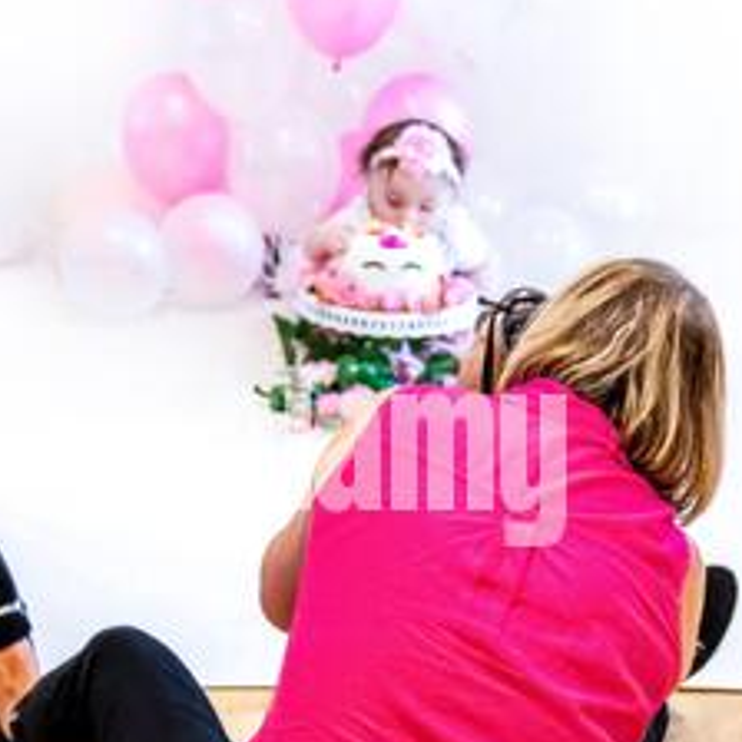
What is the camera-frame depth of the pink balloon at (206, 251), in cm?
340.8
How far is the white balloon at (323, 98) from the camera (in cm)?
338.3
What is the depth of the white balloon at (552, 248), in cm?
349.4
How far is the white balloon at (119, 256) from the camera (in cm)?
335.2
